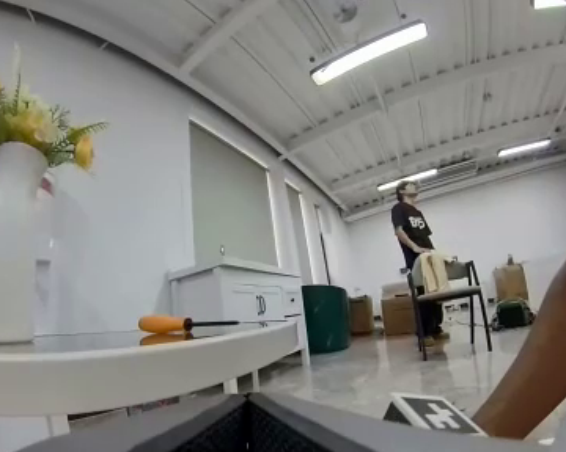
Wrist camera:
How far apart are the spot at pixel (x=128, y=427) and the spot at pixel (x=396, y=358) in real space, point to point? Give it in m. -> 2.06 m
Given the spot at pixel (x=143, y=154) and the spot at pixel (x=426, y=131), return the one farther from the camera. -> The spot at pixel (x=426, y=131)
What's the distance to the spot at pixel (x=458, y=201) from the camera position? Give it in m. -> 4.85 m
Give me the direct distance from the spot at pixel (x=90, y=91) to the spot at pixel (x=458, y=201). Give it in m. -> 6.30 m
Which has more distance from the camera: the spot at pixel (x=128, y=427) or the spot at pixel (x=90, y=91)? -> The spot at pixel (x=90, y=91)
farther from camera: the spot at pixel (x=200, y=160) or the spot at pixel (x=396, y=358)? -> The spot at pixel (x=200, y=160)
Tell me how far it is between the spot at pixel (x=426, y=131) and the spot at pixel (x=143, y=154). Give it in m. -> 4.25 m
